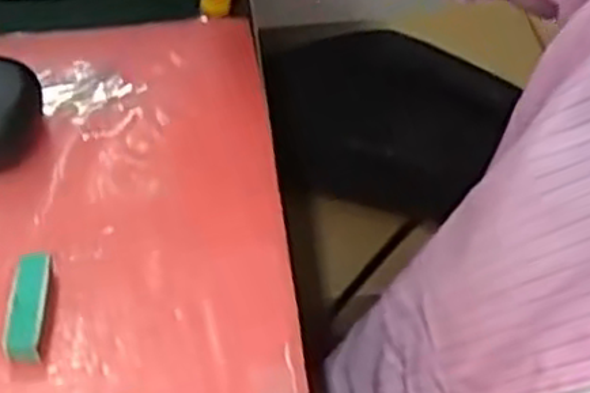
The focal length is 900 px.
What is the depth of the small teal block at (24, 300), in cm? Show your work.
Edge pixels: (35, 251), (20, 362)
True size ~ 4.4 cm
Apparent size = sqrt((35 - 20)**2 + (362 - 251)**2) = 112 px
Depth = focal length * true size / apparent size = 900 * 4.4 / 112 = 35.4 cm
